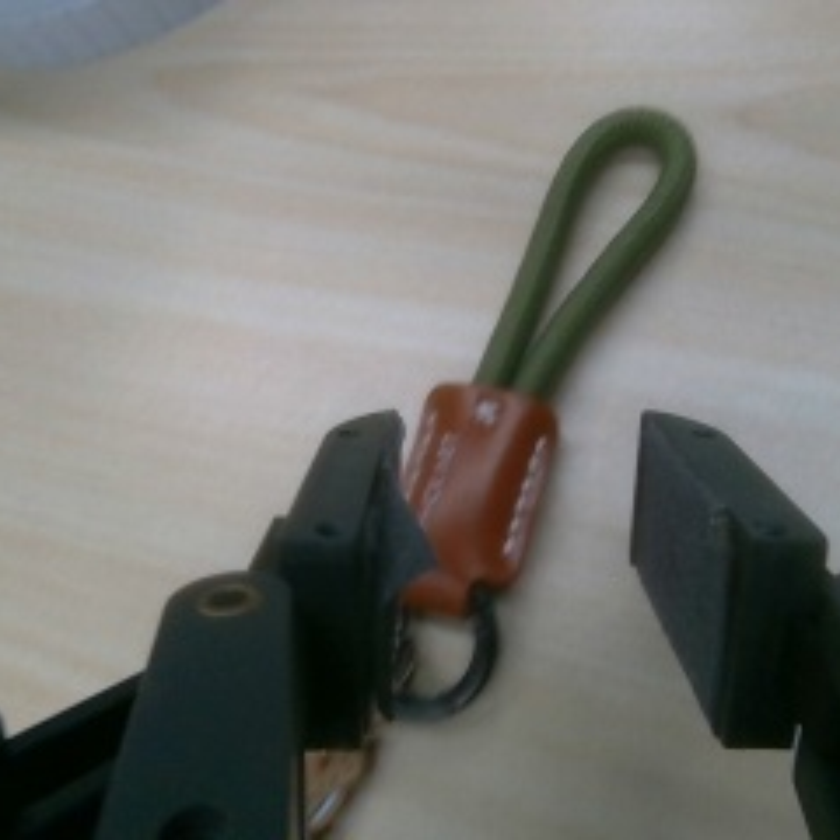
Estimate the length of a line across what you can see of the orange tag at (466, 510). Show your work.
Real span ≈ 4.2 cm
Opposite edges: (441, 613), (497, 388)
Apparent span = √((497 - 441)² + (613 - 388)²) = 232 px
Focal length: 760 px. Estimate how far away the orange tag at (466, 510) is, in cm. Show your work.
Distance from the camera = focal length · real span / apparent span = 760 · 4.2 / 232 = 13.8 cm
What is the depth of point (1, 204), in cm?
19.6
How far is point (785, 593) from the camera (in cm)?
7.1
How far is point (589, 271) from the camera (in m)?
0.148
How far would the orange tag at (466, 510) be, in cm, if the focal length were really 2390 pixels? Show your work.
Distance from the camera = focal length · real span / apparent span = 2390 · 4.2 / 232 = 43.3 cm
